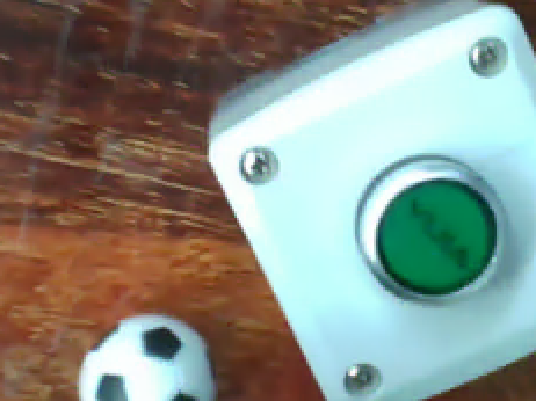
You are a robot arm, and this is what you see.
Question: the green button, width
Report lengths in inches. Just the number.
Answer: 0.9

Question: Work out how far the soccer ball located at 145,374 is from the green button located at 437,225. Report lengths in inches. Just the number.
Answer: 4.3

